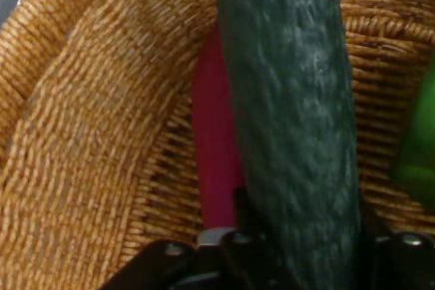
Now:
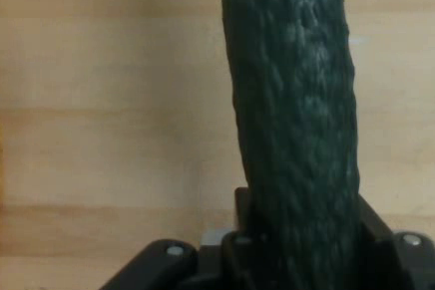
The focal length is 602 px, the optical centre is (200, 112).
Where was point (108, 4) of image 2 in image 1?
out of view
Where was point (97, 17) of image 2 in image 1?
out of view
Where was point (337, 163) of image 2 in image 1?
moved
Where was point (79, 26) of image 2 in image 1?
out of view
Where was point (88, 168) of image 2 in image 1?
out of view
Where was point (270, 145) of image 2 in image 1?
moved
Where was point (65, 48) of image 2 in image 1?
out of view
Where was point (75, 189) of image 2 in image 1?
out of view
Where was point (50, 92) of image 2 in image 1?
out of view
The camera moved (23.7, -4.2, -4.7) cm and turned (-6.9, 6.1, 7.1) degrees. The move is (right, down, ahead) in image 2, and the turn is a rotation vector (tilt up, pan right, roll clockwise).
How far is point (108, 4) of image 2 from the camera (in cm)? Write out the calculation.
Same point in image 1: out of view, so can't triangulate
Depth ≈ 27.6 cm
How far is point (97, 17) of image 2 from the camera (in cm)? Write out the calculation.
Same point in image 1: out of view, so can't triangulate
Depth ≈ 27.4 cm
